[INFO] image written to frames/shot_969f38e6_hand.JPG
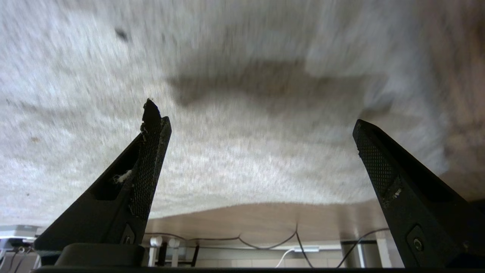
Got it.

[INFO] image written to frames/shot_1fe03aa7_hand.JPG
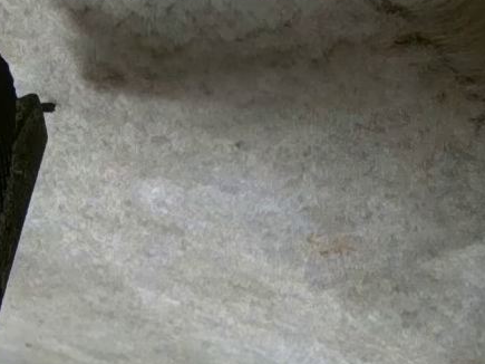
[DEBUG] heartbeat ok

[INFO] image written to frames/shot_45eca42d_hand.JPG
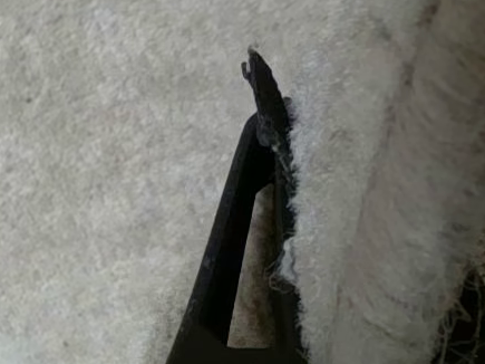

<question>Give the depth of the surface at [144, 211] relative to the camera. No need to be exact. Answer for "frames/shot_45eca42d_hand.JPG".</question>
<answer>Depth: 6 inches.</answer>
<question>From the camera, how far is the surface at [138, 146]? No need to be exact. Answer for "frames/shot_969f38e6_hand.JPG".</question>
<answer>It's 4 inches away.</answer>
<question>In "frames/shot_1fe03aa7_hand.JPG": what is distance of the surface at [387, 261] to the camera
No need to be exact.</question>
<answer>The camera is 7 inches from the surface at [387, 261].</answer>
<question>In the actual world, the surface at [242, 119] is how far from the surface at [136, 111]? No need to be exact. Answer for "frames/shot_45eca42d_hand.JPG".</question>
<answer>My estimate is 1 inch.</answer>
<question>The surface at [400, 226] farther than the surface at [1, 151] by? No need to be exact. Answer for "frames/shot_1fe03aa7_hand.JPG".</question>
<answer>by 2 inches</answer>
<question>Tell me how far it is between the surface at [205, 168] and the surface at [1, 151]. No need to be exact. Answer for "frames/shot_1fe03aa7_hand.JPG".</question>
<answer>roughly 2 inches</answer>
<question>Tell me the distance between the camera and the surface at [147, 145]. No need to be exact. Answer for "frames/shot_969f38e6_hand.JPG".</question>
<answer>4 inches, roughly.</answer>
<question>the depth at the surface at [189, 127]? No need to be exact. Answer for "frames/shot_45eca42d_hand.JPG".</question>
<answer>Its depth is about 6 inches.</answer>
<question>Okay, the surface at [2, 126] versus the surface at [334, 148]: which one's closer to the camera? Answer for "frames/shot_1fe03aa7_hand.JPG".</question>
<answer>The surface at [2, 126], by the look of it.</answer>
